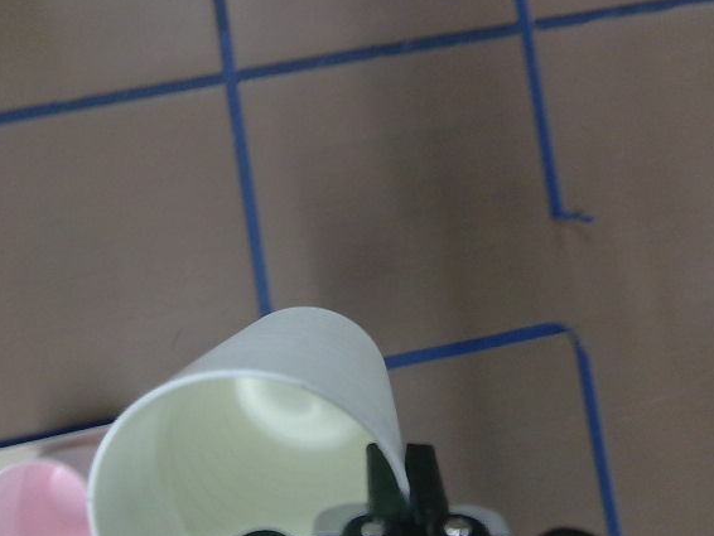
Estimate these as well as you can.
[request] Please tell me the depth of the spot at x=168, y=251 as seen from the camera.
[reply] 17.7 inches, roughly.
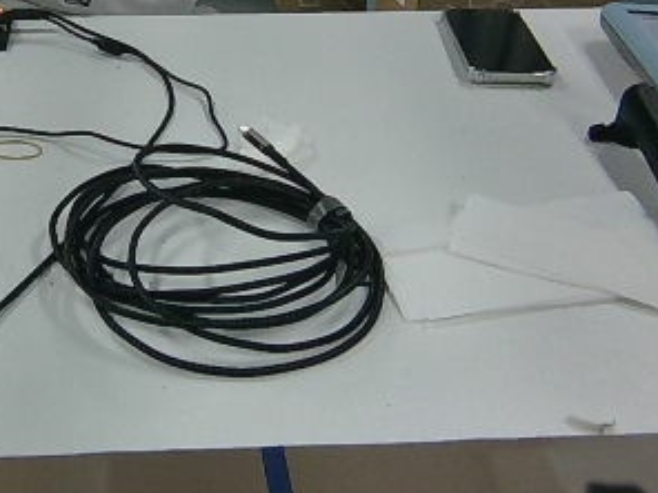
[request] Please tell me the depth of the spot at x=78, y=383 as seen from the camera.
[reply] 23.3 inches, roughly.
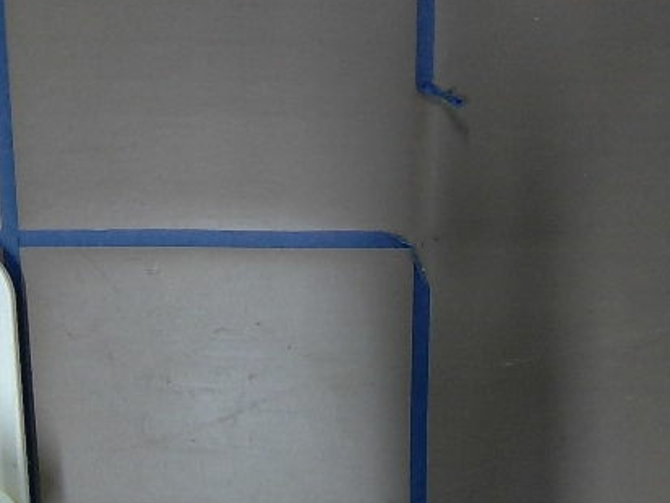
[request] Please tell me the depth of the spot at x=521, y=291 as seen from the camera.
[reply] 17.2 inches, roughly.
